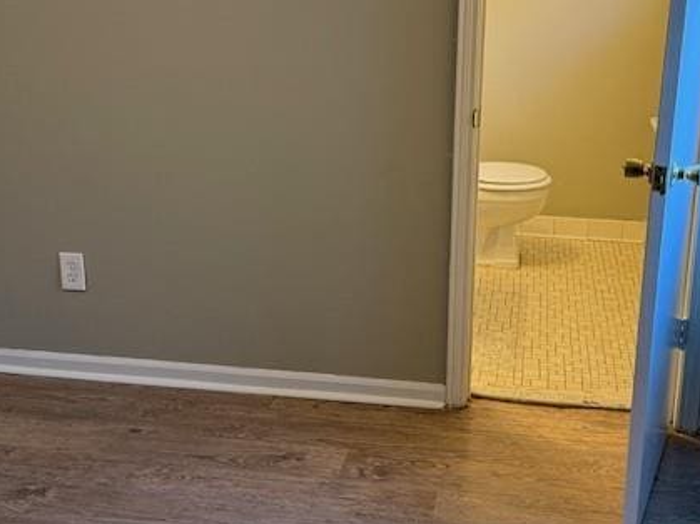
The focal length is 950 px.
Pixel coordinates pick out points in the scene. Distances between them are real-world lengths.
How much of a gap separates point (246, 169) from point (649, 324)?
1.21 metres

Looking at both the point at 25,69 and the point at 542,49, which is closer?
the point at 25,69

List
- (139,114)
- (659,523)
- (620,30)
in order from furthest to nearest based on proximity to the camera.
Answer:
(620,30), (139,114), (659,523)

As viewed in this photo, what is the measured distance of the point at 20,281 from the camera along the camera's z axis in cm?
294

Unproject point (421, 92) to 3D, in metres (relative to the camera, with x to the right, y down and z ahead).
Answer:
(0.19, -0.45, 2.50)

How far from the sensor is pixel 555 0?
3934 mm

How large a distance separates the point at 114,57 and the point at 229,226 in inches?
22.4

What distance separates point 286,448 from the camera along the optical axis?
2.58m

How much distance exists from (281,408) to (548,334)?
3.31 feet

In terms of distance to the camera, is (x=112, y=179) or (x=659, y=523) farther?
(x=112, y=179)

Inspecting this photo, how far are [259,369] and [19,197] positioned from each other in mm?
878

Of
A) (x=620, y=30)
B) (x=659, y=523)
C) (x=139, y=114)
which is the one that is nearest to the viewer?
(x=659, y=523)

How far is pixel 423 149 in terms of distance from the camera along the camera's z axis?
8.39ft

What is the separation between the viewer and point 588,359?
307cm

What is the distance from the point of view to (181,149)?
8.82ft

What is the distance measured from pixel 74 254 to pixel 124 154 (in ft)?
1.19

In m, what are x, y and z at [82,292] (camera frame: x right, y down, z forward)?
(-0.81, 0.09, 2.90)

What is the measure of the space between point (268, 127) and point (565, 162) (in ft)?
6.38

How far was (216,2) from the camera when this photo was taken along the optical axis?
2.53 meters

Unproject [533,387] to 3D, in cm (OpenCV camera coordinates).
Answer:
(55, 38, 288)

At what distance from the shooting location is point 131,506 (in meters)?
2.34

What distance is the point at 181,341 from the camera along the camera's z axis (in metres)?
2.89

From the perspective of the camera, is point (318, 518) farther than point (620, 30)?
No
